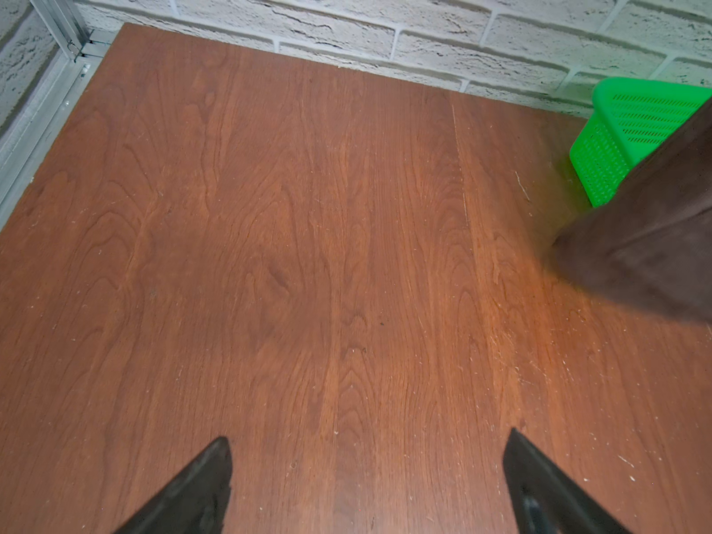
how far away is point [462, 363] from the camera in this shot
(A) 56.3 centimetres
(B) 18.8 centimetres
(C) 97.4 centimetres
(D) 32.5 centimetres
D
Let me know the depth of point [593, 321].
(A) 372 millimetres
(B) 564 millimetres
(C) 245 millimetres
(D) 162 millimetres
A
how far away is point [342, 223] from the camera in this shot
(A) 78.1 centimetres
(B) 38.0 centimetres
B
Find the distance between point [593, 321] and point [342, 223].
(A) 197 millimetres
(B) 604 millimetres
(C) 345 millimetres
C
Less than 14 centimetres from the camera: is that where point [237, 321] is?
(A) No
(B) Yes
A
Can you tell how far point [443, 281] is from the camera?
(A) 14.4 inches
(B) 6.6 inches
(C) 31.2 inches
A
